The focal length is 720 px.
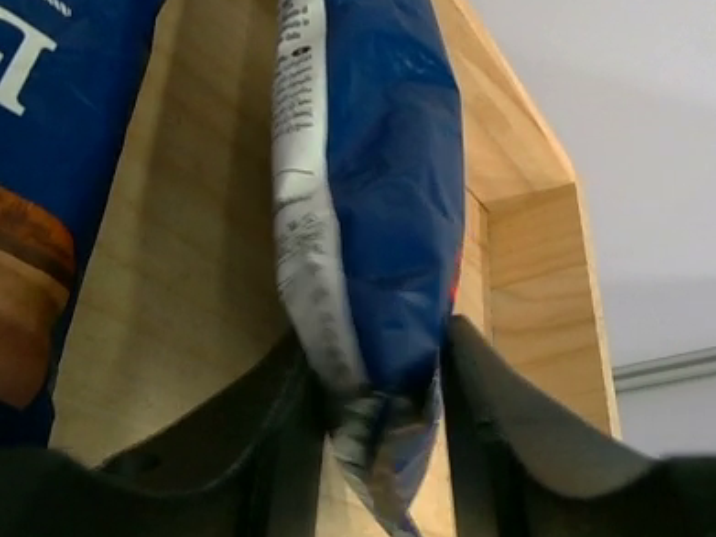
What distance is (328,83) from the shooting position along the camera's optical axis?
134 mm

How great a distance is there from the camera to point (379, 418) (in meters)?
0.12

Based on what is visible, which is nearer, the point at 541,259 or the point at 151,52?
the point at 151,52

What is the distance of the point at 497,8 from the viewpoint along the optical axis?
45.2cm

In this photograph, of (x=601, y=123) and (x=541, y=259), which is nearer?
(x=541, y=259)

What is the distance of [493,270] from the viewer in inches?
14.39

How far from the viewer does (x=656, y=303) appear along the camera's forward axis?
813 mm

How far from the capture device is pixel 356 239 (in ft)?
0.39

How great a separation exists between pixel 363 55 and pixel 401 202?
33 millimetres

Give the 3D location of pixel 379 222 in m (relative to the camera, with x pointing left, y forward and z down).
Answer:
(-0.004, 0.122, -0.008)

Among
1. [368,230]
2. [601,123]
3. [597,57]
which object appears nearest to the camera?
[368,230]

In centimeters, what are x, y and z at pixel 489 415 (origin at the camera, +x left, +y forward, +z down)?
(-1.7, 9.0, 1.8)

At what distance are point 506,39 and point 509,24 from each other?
1.3 cm

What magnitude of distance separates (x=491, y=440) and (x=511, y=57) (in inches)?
17.79

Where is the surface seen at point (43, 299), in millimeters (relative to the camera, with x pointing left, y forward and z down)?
(54, 126, 5)

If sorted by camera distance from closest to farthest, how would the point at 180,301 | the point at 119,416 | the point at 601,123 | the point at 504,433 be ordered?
the point at 504,433 → the point at 119,416 → the point at 180,301 → the point at 601,123

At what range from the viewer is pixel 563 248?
1.147 ft

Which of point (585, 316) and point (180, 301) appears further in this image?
point (585, 316)

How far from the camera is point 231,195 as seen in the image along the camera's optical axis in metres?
0.20

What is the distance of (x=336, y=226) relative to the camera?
4.76 inches

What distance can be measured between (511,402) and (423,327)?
29 millimetres

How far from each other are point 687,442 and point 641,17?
25.50 inches

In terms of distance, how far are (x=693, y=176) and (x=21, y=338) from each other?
1.980ft
